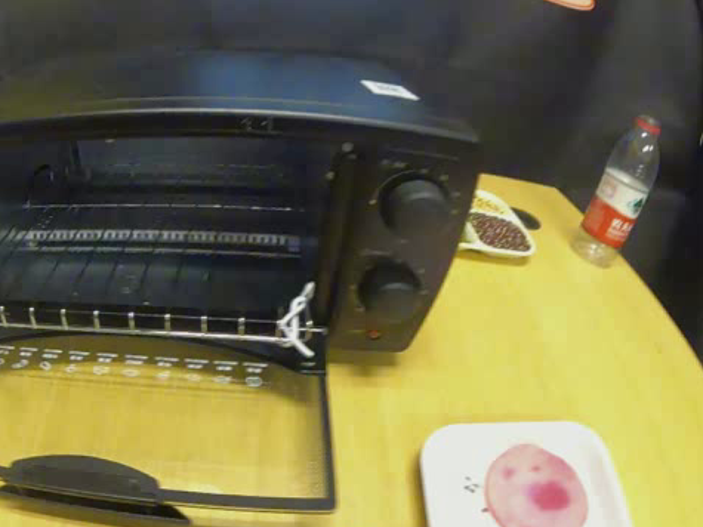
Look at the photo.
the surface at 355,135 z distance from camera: 22.6 centimeters
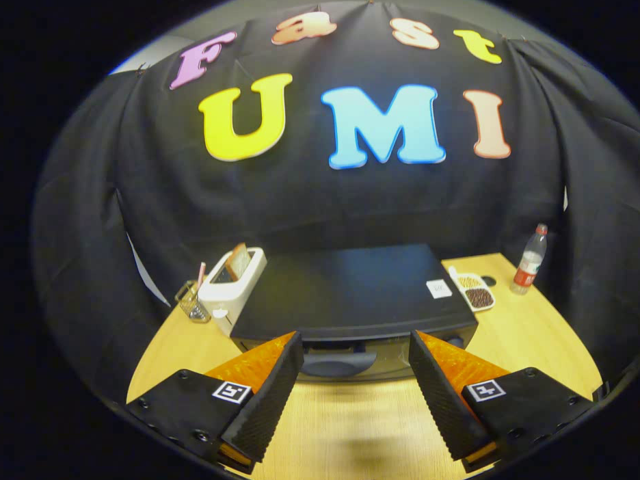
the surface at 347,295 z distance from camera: 30.3 centimeters
